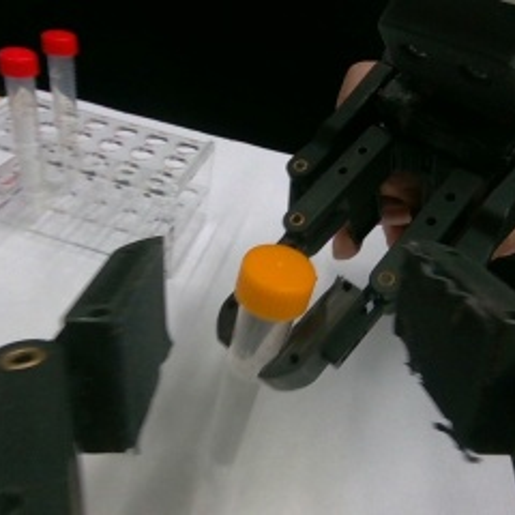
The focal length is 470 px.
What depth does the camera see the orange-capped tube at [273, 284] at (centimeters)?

Depth: 12 cm.

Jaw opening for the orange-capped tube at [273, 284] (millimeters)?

Just about 17 mm.

